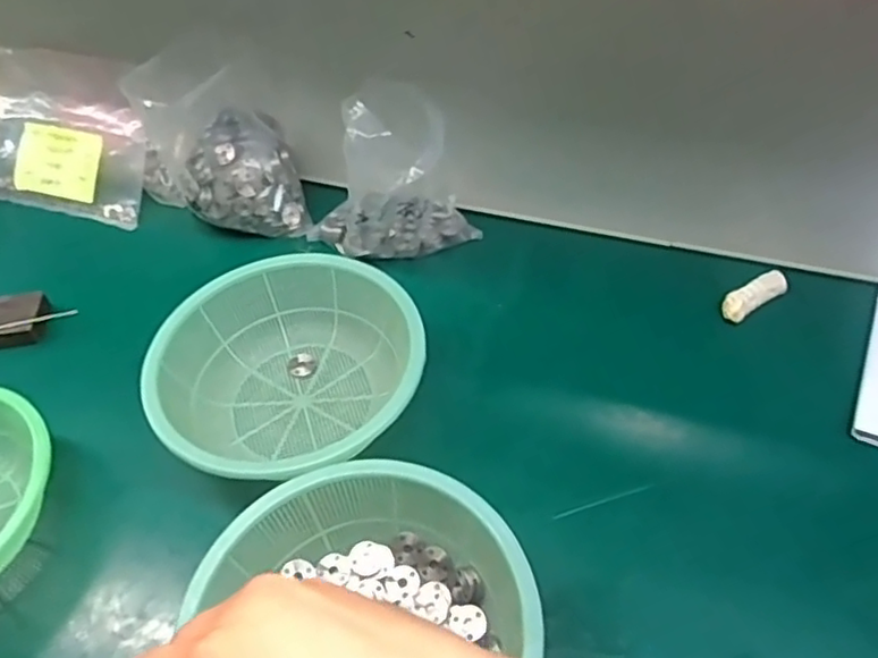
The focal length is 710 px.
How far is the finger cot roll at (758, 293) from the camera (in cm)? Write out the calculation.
Edge pixels: (722, 316), (784, 275)
Real size ~ 5.8 cm
Size in pixels = sqrt((784 - 722)**2 + (316 - 275)**2) = 74 px
Distance = focal length * real size / size in pixels = 710 * 5.8 / 74 = 55.6 cm
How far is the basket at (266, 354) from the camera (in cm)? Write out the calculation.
Edge pixels: (142, 363), (425, 363)
Real size ~ 20.4 cm
Size in pixels = 425 - 142 = 283 px
Distance = focal length * real size / size in pixels = 710 * 20.4 / 283 = 51.2 cm
